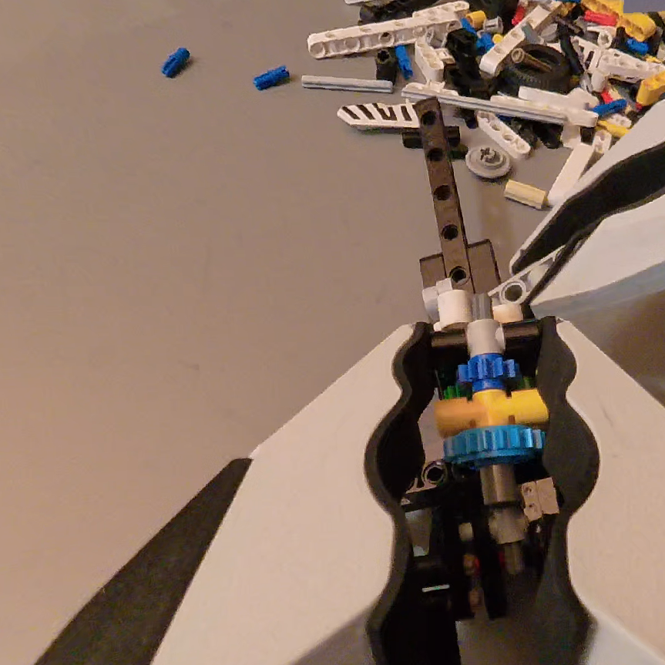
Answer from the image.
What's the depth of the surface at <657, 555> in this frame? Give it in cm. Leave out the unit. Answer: 6.8
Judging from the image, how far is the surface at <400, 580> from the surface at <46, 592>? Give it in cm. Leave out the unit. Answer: 13.8
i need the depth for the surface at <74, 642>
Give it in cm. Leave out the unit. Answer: 7.3
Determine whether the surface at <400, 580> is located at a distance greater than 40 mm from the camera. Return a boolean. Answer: true
